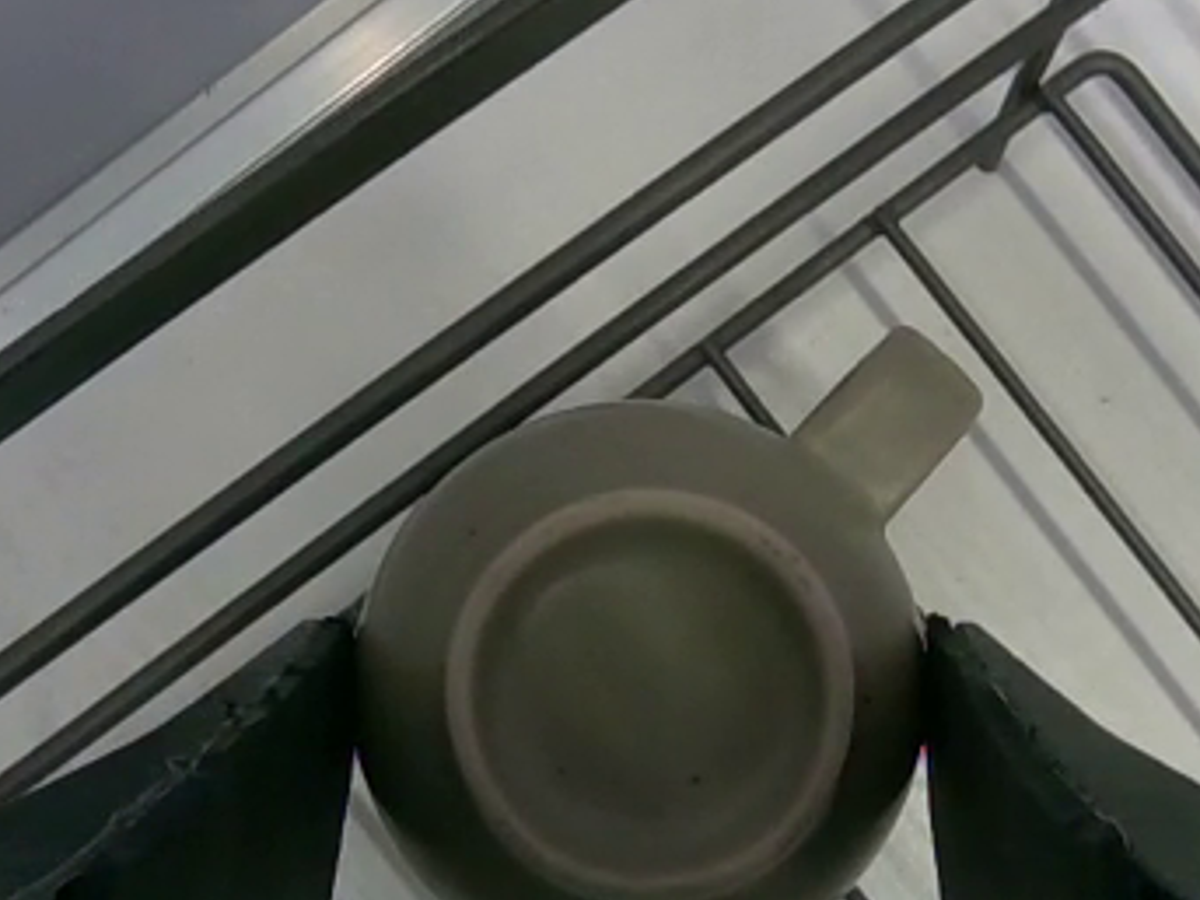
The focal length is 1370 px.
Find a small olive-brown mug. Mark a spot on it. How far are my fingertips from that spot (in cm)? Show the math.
Where the fingertips would meet: pixel (635, 730), depth ≈ 14.8 cm
Small olive-brown mug: pixel (638, 688), depth ≈ 13.0 cm
Forward = object depth - fingertip depth = 13.0 - 14.8 = -1.8 cm
Right of the fingertips ≈ 0.1 cm
Down from the fingertips ≈ -0.7 cm
Total distance = √(forward² + right² + down²) = √((-1.8)² + 0.1² + (-0.7)²) = 1.9 cm
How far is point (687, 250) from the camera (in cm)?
21.2
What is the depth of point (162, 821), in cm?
9.6
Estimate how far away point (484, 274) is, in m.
0.212
